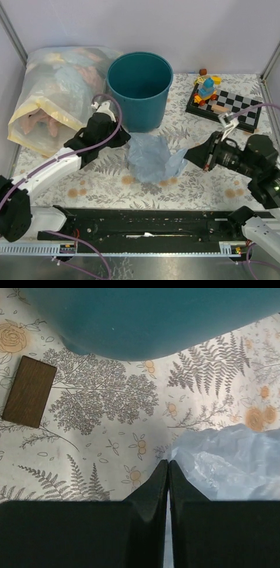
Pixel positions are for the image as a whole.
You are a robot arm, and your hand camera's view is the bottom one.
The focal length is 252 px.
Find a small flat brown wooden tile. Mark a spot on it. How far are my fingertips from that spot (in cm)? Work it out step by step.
Where the fingertips would meet: pixel (168, 462), depth ≈ 14.9 cm
Small flat brown wooden tile: pixel (29, 392), depth ≈ 22.1 cm
Ahead = object depth - fingertip depth = 22.1 - 14.9 = 7.2 cm
Right of the fingertips ≈ -12.5 cm
Down from the fingertips ≈ -5.3 cm
Straight-line distance = √(ahead² + right² + down²) = √(7.2² + (-12.5)² + (-5.3)²) = 15.4 cm
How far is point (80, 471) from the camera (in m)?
0.257
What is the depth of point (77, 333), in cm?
19.5
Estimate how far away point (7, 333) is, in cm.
22.5
